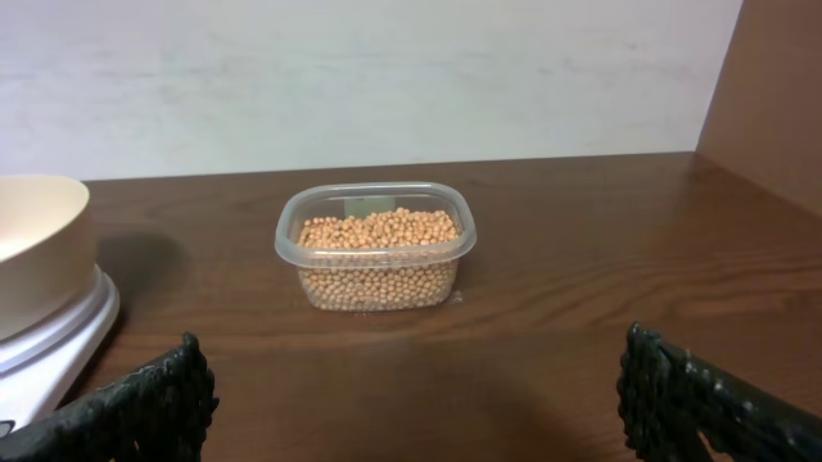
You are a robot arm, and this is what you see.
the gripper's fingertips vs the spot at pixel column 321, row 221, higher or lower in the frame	lower
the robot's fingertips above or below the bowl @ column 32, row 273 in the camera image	below
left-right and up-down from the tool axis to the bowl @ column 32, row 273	left 23.5 centimeters; down 6.1 centimeters
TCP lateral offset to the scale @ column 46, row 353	left 24.7 centimeters
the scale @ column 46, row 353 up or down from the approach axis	down
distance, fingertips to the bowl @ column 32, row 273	28.5 centimeters
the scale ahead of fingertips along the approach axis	14.8 centimeters
